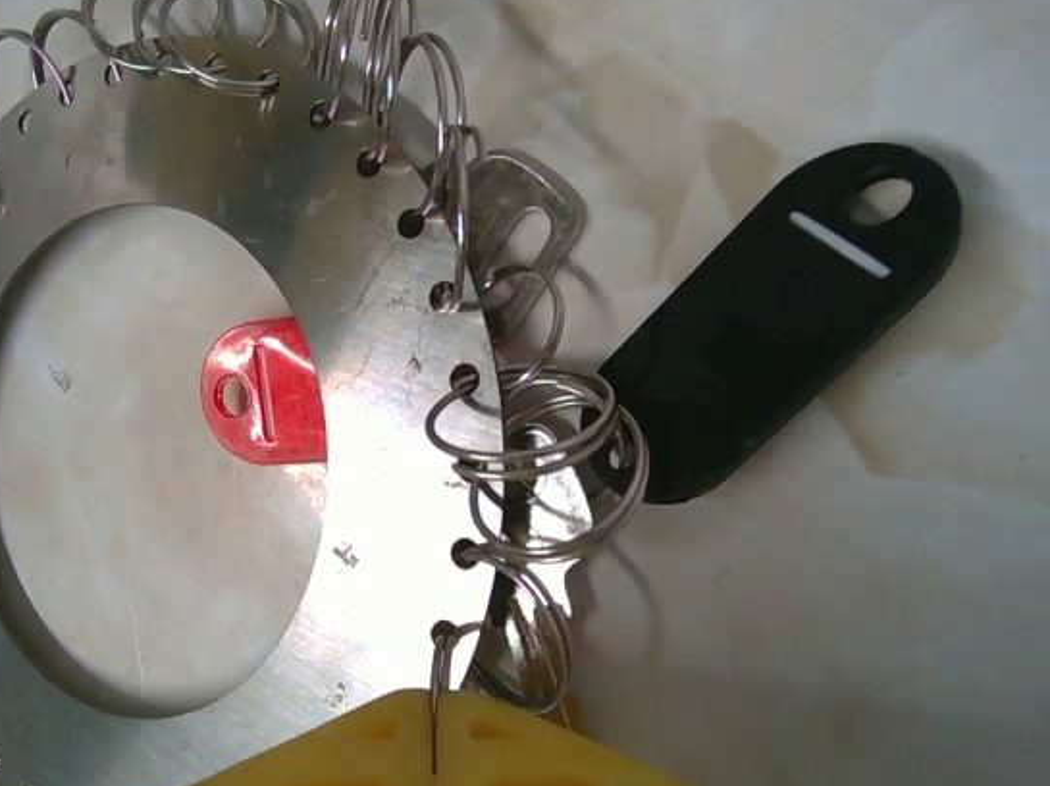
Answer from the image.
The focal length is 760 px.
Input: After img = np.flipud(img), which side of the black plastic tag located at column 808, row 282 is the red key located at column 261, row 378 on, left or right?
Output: left
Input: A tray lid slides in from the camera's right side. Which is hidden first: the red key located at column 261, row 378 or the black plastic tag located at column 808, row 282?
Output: the black plastic tag
